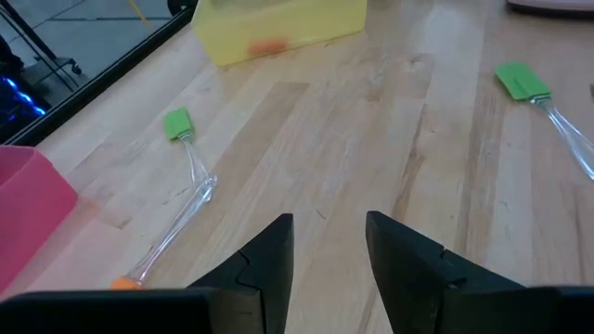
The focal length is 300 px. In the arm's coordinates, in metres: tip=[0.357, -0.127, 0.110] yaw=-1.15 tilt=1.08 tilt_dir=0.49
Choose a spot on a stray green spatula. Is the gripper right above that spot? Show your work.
Stray green spatula: pixel (529, 89)
Going straight down, the gripper lands at: (340, 320)
Offset right in the picture ≈ 0.207 m
Offset up in the picture ≈ 0.199 m
Picture right, in the arm's axes = (cos(yaw), sin(yaw)) = (cos(-1.15), sin(-1.15)) = (0.408, -0.913)
Picture up, in the arm's axes = (-sin(yaw), cos(yaw)) = (0.913, 0.408)
Move = offset right × picture right + offset up × picture up = 0.207 × (0.408, -0.913) + 0.199 × (0.913, 0.408) = (0.266, -0.108) m
New position = tip + move = (0.357, -0.127) + (0.266, -0.108) = (0.623, -0.235) m
Length of the move = √(0.266² + (-0.108)²) = 0.287 m
Lined up (within 0.02 m)? 0.287 ≥ 0.02, so no
